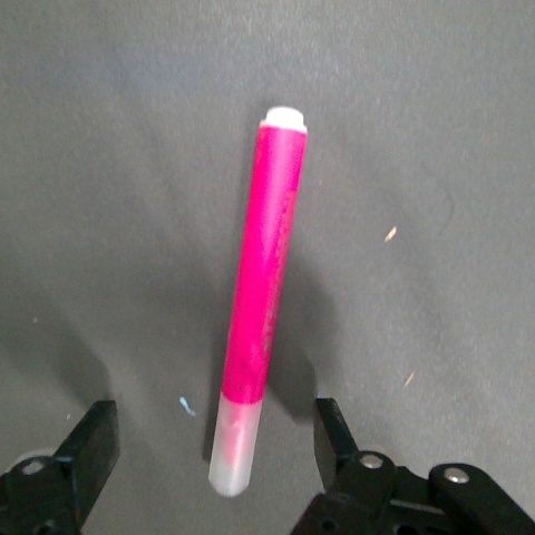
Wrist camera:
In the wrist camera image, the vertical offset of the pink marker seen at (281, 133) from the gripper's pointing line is 107 mm up.
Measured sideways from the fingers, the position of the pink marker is 22 mm right.
